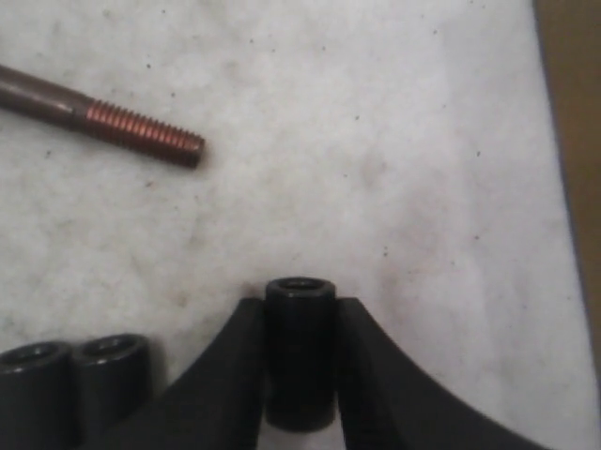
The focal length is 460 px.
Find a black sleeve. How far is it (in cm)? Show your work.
Location: (299, 370)
Opposite edges: (300, 277), (300, 432)
Size in the image = 432 − 277 = 155 px
True size ≈ 3.6 cm
Distance from the camera = focal length × true size ÷ size in the image = 460 × 3.6 ÷ 155 = 10.7 cm
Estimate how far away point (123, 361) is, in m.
0.102
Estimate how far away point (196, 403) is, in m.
0.071
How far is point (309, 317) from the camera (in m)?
0.104
